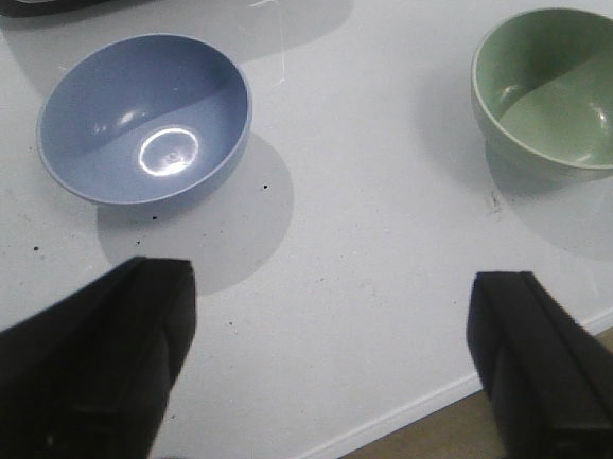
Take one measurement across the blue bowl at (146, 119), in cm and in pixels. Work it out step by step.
Actual span ≈ 13.4 cm
Edge pixels: (40, 154), (247, 85)
Span in pixels = √((247 − 40)² + (154 − 85)²) = 218 px
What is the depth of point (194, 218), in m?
0.362
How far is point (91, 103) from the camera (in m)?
0.368
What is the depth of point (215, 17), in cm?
45.5
